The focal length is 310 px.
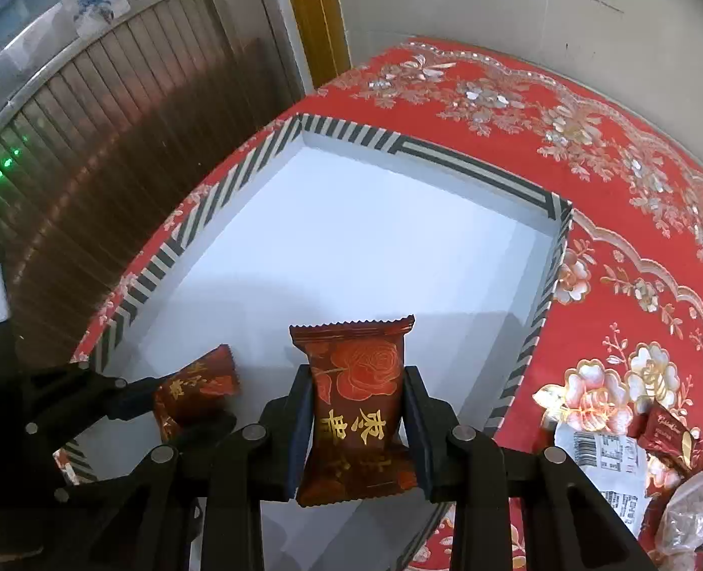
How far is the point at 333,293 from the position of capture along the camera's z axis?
187mm

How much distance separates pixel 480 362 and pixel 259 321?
0.435 feet

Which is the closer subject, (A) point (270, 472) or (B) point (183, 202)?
(A) point (270, 472)

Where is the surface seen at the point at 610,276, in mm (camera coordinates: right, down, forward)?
(185, -9, 165)

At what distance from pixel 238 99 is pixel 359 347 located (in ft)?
1.701

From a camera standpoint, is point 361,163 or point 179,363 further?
point 361,163

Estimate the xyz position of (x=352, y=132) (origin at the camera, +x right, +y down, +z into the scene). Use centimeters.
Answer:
(0.0, -11.8, 21.9)

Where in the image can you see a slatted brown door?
(84, 124)

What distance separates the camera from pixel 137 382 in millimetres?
135

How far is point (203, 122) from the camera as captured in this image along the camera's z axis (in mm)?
414

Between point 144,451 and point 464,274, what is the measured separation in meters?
0.242

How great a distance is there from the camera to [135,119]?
312mm

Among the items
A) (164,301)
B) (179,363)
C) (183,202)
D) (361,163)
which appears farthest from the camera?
(183,202)

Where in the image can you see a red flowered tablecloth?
(637, 185)

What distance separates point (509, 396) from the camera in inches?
4.45

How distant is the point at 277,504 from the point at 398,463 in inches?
3.54

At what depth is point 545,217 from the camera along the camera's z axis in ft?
0.565

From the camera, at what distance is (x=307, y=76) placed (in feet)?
1.672

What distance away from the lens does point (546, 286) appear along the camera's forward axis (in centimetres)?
14.4
